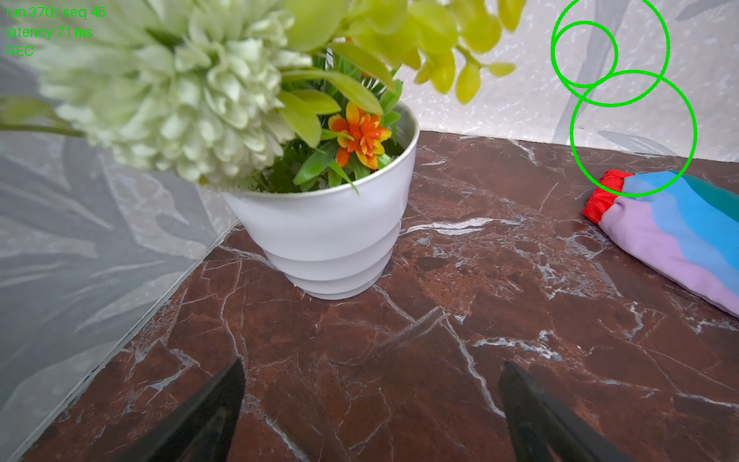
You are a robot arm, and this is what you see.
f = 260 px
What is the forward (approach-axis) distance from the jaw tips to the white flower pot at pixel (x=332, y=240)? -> 6.3 centimeters
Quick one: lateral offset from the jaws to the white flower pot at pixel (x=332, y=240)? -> 1.8 centimeters left
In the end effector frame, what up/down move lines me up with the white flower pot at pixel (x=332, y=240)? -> 2.0 centimeters up
